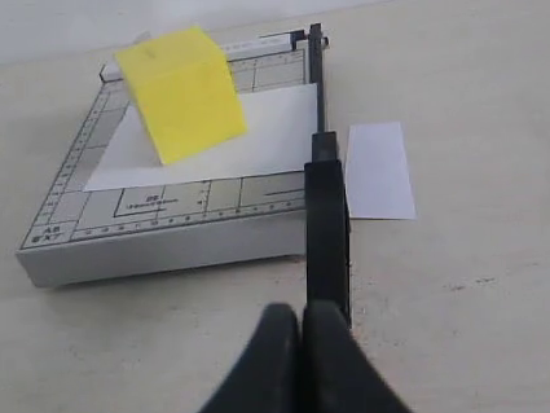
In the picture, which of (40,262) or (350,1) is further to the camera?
(350,1)

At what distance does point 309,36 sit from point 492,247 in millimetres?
246

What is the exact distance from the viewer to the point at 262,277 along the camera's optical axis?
1.222ft

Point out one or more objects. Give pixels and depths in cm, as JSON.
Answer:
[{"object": "narrow white strip", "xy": [378, 170], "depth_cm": 42.6}]

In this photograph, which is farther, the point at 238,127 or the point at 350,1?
the point at 350,1

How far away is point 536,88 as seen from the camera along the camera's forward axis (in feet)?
1.517

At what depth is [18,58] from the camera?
2.306 ft

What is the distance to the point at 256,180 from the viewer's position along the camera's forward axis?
0.383 m

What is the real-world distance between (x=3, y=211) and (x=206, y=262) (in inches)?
7.65

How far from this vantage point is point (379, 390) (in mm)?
86

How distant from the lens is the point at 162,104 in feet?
1.290

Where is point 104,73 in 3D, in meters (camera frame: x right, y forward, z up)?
(-0.140, 0.529, 0.110)

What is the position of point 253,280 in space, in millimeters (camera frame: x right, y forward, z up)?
(-13, 372, -43)

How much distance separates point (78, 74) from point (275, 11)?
20.9 centimetres

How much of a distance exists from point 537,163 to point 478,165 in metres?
0.036

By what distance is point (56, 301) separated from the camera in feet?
1.300

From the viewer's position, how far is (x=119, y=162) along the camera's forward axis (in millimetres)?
431

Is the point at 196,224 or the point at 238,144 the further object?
the point at 238,144
